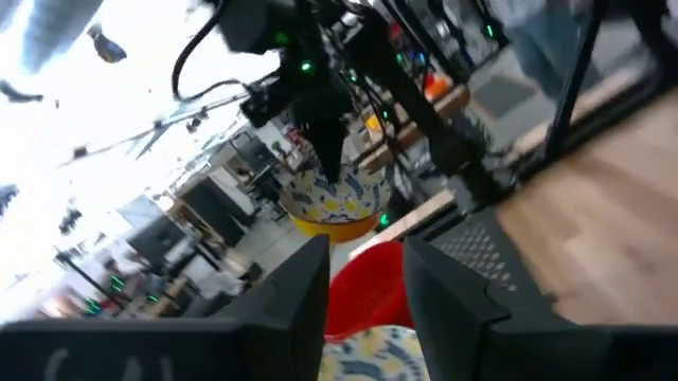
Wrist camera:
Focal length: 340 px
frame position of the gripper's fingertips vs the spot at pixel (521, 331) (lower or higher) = Higher
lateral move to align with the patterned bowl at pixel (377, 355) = Right by 0.017 m
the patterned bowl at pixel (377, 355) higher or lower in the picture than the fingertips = Lower
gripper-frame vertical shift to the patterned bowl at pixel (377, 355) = Down by 0.153 m
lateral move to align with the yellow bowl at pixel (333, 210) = Left by 0.022 m
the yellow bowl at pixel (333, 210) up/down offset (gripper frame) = Down by 0.107 m
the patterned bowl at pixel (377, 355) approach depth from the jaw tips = 0.111 m
